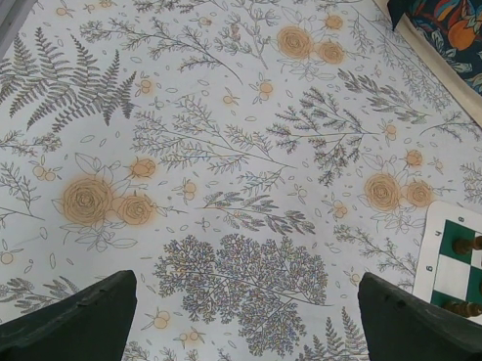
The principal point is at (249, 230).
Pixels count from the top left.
Estimate the dark brown pawn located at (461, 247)'s position minus the fingertip point, component-wise along the camera axes x right, y down, z forward, in inches.
(8.5, -0.1, 9.1)
